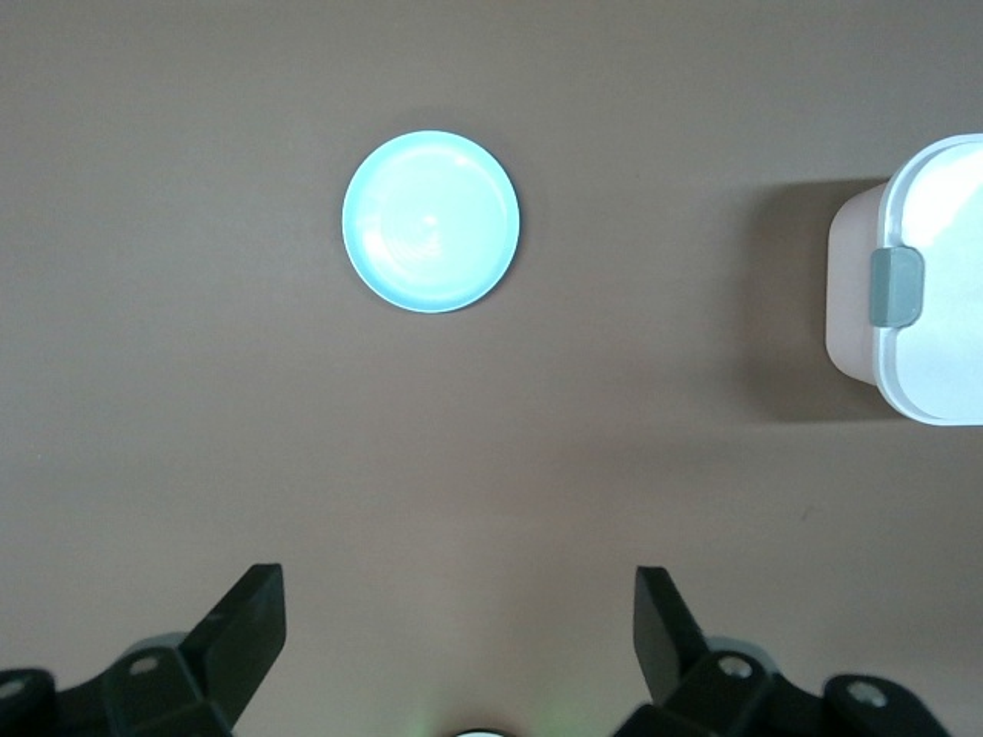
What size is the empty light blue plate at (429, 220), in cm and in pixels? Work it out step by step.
True size ≈ 18.6 cm
Opposite edges: (430, 131), (430, 312)
Size in pixels = 312 - 131 = 181 px
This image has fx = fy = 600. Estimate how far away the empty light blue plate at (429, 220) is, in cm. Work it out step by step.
Distance = focal length · true size / size in pixels = 600 · 18.6 / 181 = 61.7 cm
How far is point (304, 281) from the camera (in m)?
0.647
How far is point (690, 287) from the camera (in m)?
0.640
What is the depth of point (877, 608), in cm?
68.7
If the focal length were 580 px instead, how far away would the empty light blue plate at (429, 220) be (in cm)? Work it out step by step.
Distance = focal length · true size / size in pixels = 580 · 18.6 / 181 = 59.6 cm
